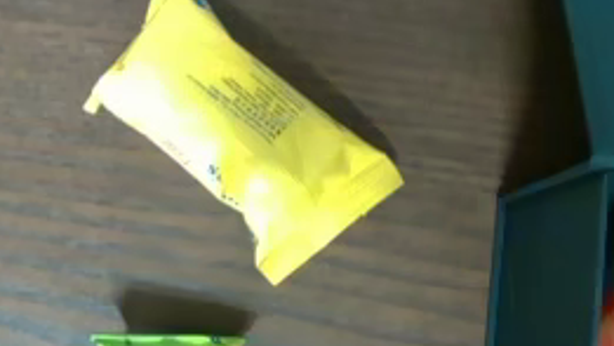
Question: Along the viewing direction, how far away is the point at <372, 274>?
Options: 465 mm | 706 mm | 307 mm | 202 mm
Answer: 307 mm

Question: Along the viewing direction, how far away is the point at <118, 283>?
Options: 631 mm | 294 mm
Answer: 294 mm

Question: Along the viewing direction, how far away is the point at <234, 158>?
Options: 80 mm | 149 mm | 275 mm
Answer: 275 mm

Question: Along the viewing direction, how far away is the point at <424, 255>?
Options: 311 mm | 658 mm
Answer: 311 mm

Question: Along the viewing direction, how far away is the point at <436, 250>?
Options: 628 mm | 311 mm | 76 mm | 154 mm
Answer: 311 mm

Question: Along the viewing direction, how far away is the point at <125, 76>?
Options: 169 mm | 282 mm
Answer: 282 mm

